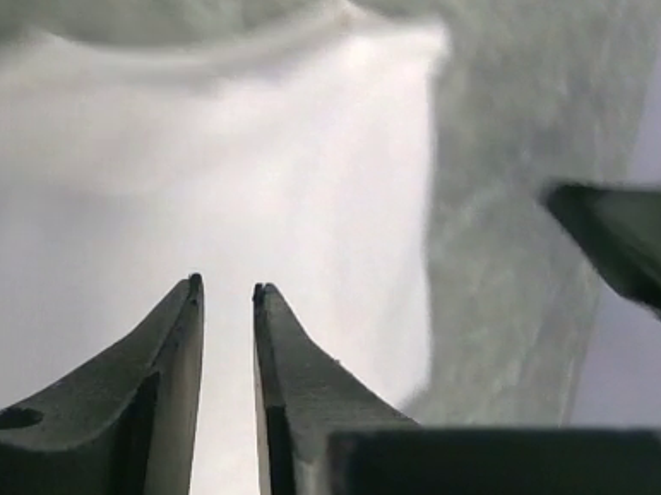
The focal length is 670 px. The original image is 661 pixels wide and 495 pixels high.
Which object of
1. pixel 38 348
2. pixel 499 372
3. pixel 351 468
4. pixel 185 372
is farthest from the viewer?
pixel 499 372

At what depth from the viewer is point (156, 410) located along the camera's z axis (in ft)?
0.263

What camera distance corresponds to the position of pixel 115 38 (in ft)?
0.718

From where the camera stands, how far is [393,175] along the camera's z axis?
368mm

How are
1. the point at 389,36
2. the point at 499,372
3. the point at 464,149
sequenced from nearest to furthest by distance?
the point at 389,36
the point at 464,149
the point at 499,372

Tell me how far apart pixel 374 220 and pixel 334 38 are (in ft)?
0.344

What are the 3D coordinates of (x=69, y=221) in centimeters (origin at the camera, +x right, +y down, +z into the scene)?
(-9.0, -0.9, 22.3)

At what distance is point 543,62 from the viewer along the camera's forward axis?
1.572 ft

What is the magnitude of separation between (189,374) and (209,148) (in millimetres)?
161

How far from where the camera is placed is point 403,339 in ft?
1.355

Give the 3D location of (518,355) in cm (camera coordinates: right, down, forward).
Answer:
(15.6, 9.0, 58.8)

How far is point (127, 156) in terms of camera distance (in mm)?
234

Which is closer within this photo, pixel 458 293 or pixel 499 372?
pixel 458 293

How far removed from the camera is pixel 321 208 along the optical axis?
0.328 m

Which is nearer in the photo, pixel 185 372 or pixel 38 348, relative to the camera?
pixel 185 372

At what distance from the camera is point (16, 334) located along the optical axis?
0.219 m

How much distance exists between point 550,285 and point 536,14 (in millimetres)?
244

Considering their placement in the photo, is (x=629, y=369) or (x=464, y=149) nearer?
(x=464, y=149)

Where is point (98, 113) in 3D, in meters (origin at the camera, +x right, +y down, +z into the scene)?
(-0.079, -0.046, 0.220)

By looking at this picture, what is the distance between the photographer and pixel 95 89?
217 mm

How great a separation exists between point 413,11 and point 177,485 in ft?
0.974

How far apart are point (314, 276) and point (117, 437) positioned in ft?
0.895
